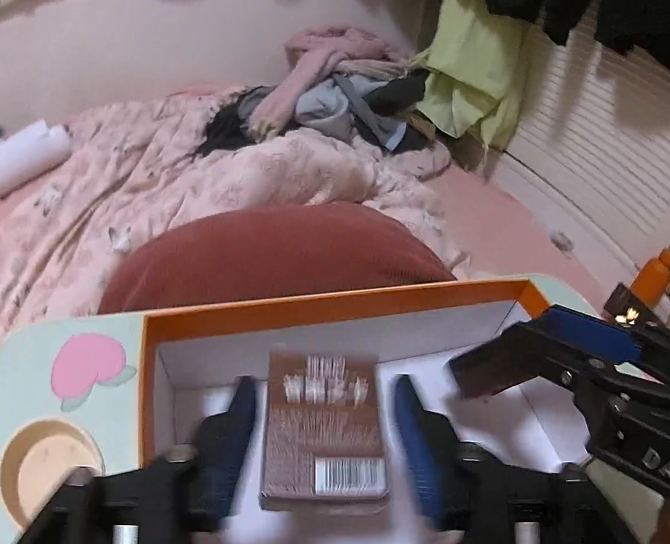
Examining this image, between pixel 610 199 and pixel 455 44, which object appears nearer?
pixel 610 199

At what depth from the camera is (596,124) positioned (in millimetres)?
642

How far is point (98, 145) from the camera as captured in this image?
632 millimetres

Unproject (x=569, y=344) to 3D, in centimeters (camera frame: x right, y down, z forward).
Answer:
(9.5, 2.8, 11.8)

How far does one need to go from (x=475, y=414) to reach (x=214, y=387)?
0.165 m

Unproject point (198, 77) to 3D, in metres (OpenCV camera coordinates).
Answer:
(-0.462, -0.679, 1.024)

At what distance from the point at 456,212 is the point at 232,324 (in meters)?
0.732

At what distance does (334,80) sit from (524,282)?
0.855m

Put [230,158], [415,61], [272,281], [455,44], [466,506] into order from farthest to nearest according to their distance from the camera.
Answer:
[415,61] → [455,44] → [230,158] → [272,281] → [466,506]

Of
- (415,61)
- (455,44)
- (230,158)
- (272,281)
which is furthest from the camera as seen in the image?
(415,61)

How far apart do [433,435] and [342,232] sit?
0.807 ft

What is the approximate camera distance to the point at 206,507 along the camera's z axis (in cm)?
5.8

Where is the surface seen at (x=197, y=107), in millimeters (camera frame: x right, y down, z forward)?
(-394, -484, 894)

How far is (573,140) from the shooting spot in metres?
0.724

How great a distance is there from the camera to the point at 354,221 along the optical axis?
33.6 centimetres

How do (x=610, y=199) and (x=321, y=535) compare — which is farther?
(x=610, y=199)

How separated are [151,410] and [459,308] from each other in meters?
0.184

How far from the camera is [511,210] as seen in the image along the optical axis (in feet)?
2.888

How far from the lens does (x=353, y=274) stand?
29.0 cm

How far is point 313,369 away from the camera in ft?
0.371

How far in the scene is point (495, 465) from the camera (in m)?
0.068

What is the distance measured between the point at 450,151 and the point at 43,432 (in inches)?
46.12

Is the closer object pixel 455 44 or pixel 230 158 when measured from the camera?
pixel 230 158
